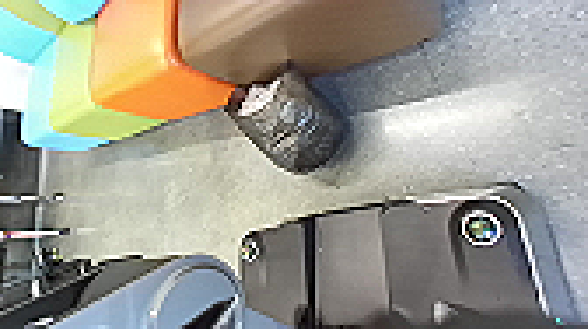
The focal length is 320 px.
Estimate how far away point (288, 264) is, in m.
0.751
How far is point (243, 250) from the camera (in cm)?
83.5
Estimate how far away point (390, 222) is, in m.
0.610
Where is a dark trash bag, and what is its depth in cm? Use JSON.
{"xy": [288, 120], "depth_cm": 81.2}
